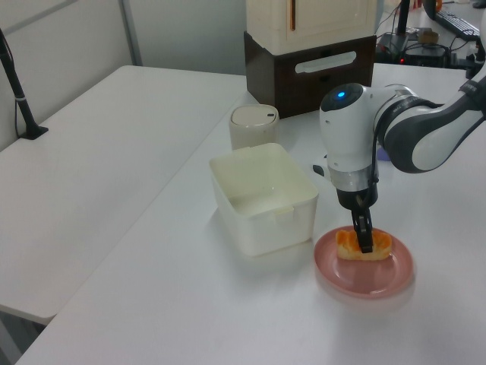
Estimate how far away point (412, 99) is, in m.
0.740
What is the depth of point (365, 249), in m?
0.929
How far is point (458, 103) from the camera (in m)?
0.679
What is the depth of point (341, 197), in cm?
86.5
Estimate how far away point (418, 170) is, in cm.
71.1
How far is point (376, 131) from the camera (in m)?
0.769
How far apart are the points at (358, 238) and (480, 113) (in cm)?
30.9
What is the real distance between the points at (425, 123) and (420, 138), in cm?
2.3
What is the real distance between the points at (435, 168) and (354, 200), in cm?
17.3
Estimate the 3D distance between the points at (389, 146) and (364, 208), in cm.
17.5
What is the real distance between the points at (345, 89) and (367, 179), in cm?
16.5
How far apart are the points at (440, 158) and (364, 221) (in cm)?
22.0
